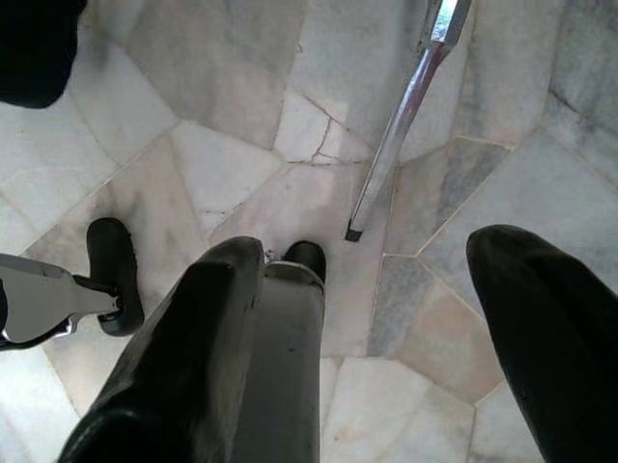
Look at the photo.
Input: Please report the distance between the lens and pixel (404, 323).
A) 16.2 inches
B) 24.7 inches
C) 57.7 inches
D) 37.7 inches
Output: B)
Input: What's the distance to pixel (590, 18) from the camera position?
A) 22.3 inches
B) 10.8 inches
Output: A)
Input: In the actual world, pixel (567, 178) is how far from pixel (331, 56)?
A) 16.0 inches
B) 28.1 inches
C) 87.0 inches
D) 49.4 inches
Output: A)
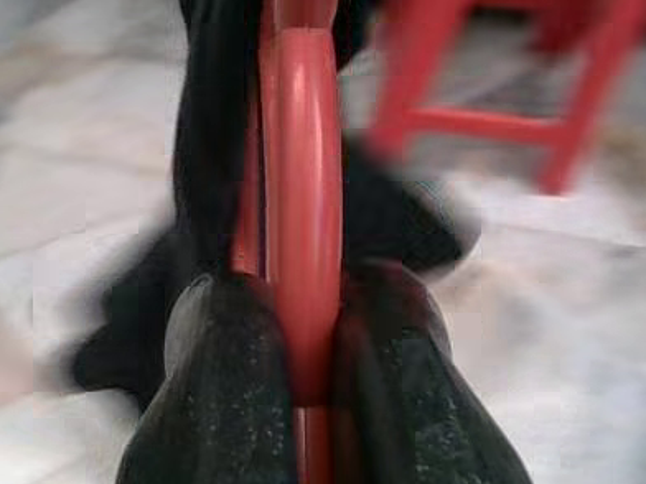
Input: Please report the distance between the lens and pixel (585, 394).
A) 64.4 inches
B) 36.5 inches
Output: B)
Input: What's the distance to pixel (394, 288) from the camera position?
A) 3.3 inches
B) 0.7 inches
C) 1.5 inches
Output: A)
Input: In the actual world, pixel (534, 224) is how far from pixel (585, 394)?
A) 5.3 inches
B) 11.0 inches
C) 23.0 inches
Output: B)
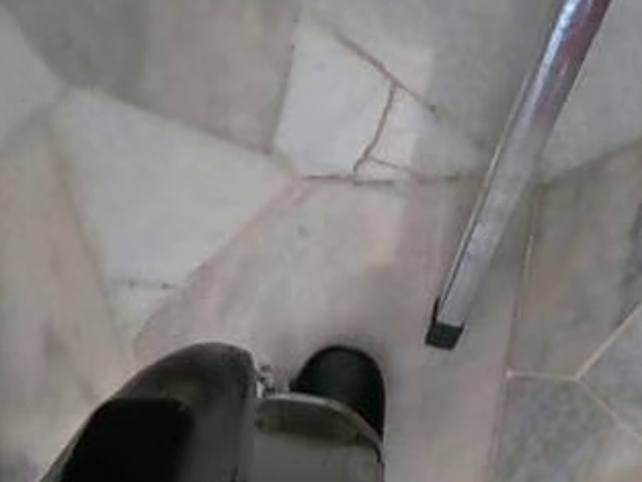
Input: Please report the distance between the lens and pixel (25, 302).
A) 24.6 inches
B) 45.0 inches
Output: A)
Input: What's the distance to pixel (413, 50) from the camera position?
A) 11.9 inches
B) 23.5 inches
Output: B)
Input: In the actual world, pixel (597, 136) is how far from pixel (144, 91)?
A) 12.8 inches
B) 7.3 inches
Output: A)
